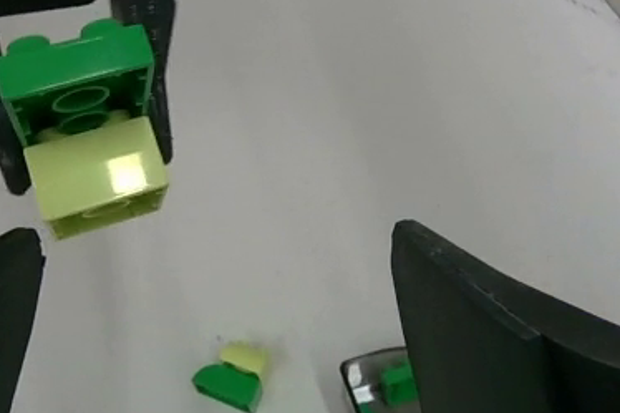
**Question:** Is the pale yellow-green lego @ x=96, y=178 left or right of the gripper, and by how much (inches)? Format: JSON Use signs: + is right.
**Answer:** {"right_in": -1.2}

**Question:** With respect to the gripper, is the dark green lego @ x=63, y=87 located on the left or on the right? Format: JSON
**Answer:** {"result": "left"}

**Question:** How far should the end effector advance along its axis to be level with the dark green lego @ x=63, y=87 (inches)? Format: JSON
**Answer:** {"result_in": 0.7}

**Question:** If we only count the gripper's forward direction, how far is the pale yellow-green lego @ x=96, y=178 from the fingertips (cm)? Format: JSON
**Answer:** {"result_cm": 1.8}

